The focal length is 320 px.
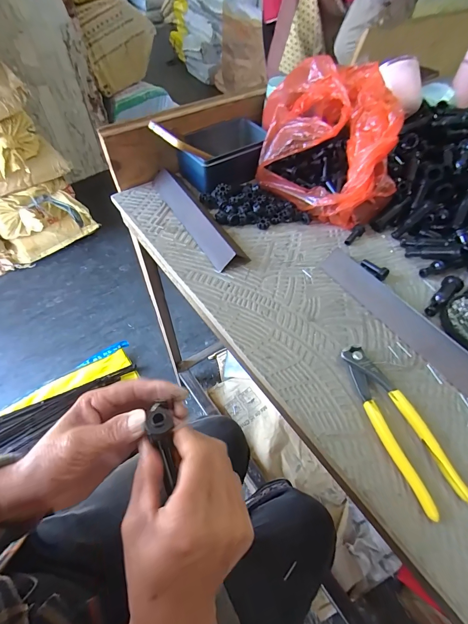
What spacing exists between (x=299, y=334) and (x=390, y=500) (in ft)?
0.59

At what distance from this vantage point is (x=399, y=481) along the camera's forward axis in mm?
287

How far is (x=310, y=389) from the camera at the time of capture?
1.106ft

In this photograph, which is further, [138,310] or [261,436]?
[138,310]

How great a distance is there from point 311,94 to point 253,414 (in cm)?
83.8

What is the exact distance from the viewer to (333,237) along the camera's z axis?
1.608ft

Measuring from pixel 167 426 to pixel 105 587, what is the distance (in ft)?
0.94

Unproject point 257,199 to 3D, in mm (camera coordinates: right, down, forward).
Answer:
(37, -176, 498)

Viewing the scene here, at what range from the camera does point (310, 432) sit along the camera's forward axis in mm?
311

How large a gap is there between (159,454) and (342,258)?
0.34m

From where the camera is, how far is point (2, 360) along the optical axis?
1.25 m

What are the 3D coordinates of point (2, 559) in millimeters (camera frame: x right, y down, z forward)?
(-252, 271, 346)

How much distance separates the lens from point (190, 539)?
0.17 metres

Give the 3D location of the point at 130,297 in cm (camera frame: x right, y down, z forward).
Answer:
(-46.3, -6.6, 141.4)

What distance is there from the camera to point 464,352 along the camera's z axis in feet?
1.13

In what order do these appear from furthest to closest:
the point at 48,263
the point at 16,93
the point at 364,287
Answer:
the point at 48,263 → the point at 16,93 → the point at 364,287

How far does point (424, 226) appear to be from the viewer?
0.47 meters

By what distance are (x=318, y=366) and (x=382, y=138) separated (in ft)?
1.09

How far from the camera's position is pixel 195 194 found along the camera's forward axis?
0.56 metres

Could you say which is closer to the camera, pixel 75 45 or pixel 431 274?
pixel 431 274

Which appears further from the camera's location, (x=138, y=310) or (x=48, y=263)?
(x=48, y=263)

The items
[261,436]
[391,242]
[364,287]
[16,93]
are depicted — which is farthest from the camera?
[16,93]

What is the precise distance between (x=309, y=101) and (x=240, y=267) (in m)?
0.31
